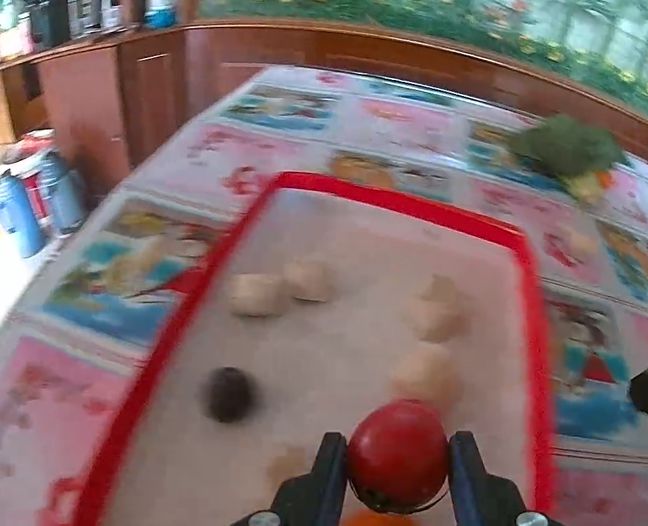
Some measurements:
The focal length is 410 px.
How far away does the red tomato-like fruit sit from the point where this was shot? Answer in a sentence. The red tomato-like fruit is at a depth of 0.098 meters.
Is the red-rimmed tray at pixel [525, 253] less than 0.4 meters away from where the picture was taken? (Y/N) Y
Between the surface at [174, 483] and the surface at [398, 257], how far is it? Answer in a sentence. Taking depth into account, the surface at [398, 257] and the surface at [174, 483] are 0.207 meters apart.
